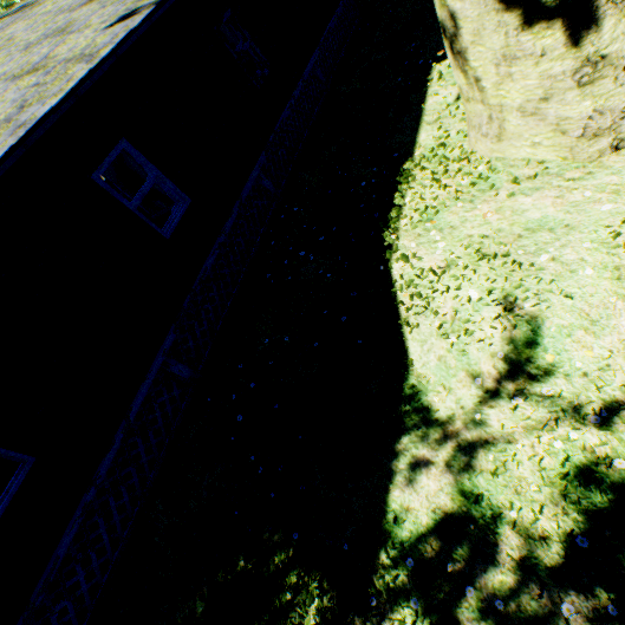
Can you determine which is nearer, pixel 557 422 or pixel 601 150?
pixel 557 422

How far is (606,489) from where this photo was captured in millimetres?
3276

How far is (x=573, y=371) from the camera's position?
148 inches

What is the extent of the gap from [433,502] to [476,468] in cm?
57

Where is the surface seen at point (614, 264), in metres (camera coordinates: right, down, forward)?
(2.94, -0.48, 3.69)

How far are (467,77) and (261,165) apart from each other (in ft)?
17.4

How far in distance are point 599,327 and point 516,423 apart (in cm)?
121

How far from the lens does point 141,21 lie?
545 centimetres

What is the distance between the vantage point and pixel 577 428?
3512 millimetres

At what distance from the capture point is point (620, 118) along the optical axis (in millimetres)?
4060

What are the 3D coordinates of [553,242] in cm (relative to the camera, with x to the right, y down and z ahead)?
(266, -78, 417)

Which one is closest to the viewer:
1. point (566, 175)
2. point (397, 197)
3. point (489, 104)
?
point (566, 175)

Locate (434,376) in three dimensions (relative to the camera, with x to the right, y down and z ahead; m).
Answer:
(1.46, 0.75, 4.61)

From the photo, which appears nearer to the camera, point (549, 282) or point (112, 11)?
point (549, 282)

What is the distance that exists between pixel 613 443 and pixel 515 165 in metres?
3.55

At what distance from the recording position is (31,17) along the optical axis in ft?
26.7

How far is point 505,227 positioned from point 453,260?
718 mm

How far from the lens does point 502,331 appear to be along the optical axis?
157 inches

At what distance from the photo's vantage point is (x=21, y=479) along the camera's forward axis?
16.9 feet

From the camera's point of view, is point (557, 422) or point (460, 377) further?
point (460, 377)

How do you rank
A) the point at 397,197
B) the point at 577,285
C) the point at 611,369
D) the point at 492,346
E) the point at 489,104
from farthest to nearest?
the point at 397,197 > the point at 489,104 > the point at 492,346 > the point at 577,285 > the point at 611,369

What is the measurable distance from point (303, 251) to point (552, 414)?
5274mm

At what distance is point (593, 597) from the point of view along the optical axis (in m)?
3.02
